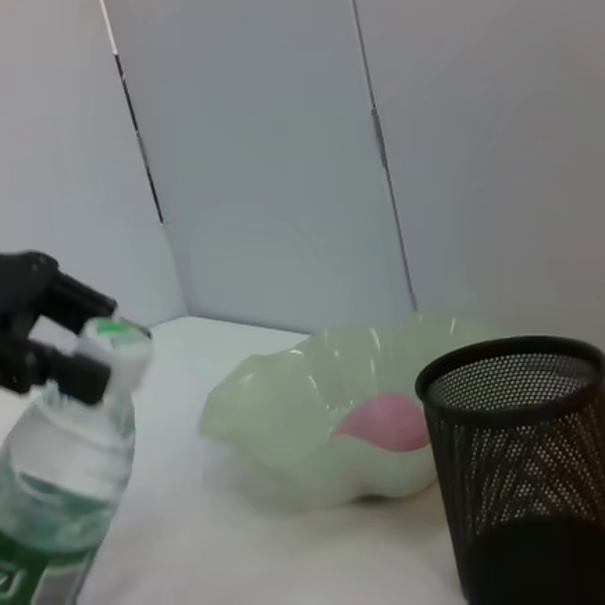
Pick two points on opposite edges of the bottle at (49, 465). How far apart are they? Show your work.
True size ≈ 5.9 cm
Endpoints: (1, 446), (121, 494)
Size in pixels = √((121 − 1)² + (494 − 446)²) = 129 px
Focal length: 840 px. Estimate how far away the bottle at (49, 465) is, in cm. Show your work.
Depth = focal length × true size ÷ size in pixels = 840 × 5.9 ÷ 129 = 38.4 cm
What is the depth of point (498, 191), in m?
0.61
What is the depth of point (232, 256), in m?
0.91
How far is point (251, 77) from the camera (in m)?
0.78
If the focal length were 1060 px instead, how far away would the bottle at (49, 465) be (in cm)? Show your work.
Depth = focal length × true size ÷ size in pixels = 1060 × 5.9 ÷ 129 = 48.5 cm
